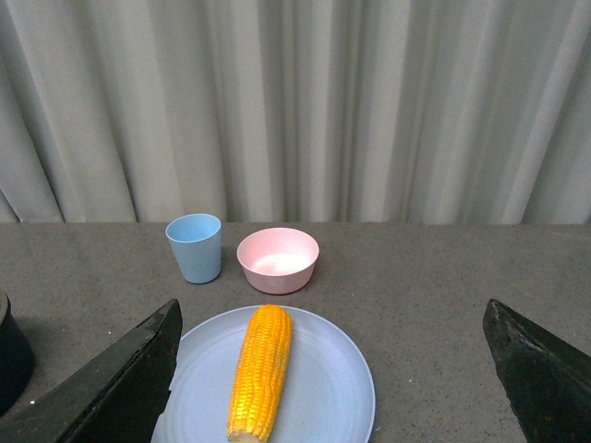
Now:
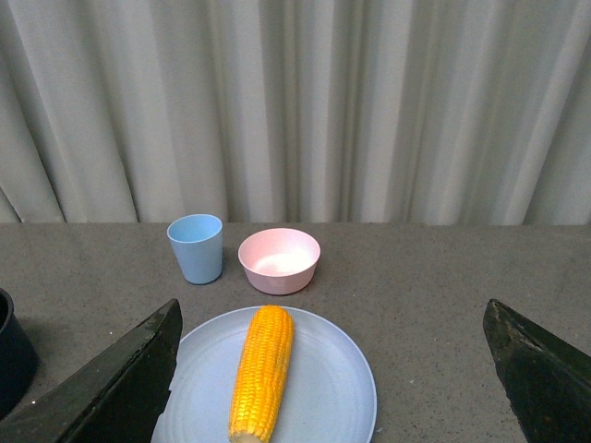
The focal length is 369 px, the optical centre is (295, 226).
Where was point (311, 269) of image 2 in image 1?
[310, 269]
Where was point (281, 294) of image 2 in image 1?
[279, 294]
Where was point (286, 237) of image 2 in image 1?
[285, 237]
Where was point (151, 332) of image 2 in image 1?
on the gripper
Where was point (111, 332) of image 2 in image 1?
[110, 332]
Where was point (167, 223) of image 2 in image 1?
[166, 223]
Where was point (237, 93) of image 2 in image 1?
[236, 93]
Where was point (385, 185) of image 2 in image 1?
[384, 185]
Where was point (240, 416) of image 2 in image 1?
[239, 415]
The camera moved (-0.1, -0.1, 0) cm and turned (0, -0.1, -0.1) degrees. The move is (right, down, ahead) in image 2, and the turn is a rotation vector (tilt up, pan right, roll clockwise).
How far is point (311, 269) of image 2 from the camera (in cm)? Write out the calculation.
Match in image 1: (310, 269)
Lens distortion: small
Without the rotation = (310, 269) rotated by (0, 0.1, 0.1) degrees = (311, 269)
Parallax in x = 311 - 311 = 0 px, too small to triangulate
Depth by eye ≈ 51.6 cm
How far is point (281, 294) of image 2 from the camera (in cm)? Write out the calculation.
Match in image 1: (279, 294)
Lens distortion: small
Without the rotation = (279, 294) rotated by (0, 0.1, 0.1) degrees = (280, 294)
Parallax in x = 280 - 281 = -1 px, too small to triangulate
Depth by eye ≈ 52.5 cm
